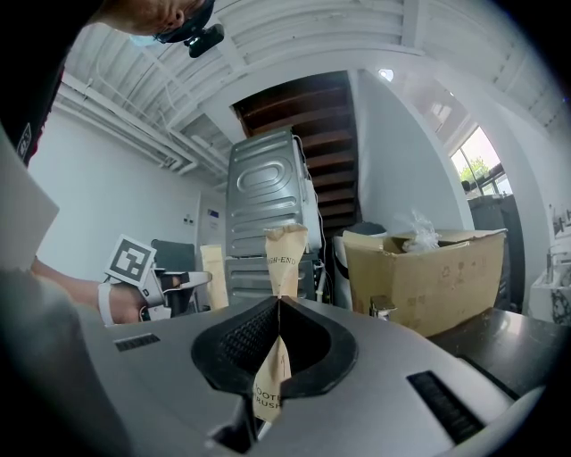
### Point to a tan paper strip. If it isn't there, say "skip".
[211, 265]

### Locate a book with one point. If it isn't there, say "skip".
skip

